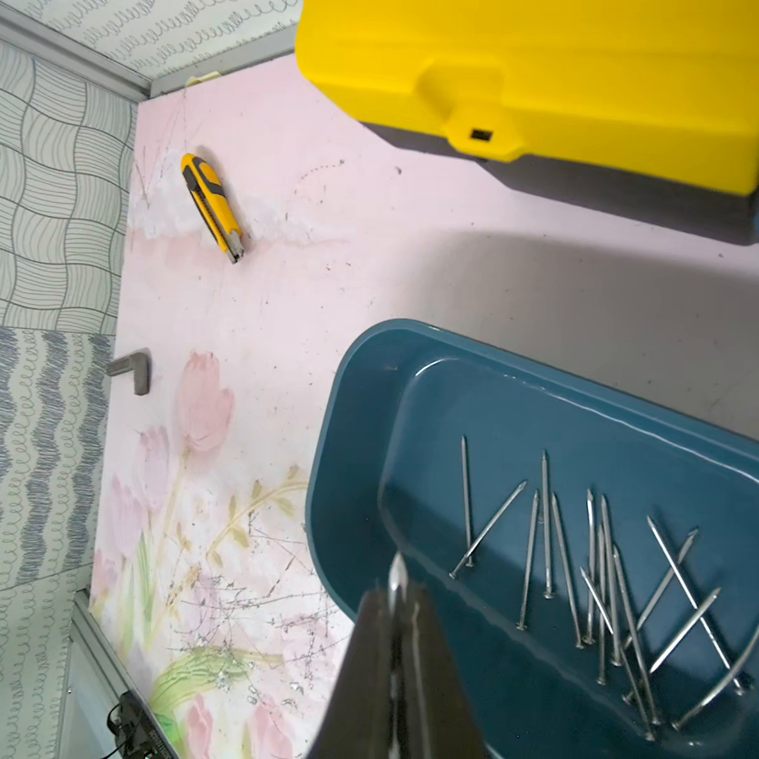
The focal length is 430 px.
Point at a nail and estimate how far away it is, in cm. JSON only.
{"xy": [522, 483], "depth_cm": 25.2}
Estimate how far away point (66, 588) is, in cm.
67.9
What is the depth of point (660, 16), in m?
0.076
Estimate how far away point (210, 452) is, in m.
0.463
